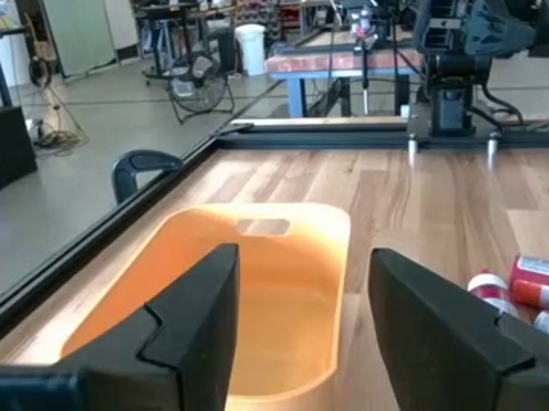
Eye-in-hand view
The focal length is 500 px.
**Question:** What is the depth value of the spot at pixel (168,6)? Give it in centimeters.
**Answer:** 437.8 centimeters

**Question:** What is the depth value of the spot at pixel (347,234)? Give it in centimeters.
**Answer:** 37.3 centimeters

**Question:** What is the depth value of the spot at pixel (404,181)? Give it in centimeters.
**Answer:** 62.7 centimeters

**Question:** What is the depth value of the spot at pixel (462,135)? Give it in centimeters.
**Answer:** 70.3 centimeters

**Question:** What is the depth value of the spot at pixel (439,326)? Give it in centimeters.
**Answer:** 7.6 centimeters

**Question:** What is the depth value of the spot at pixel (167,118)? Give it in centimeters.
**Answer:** 412.7 centimeters

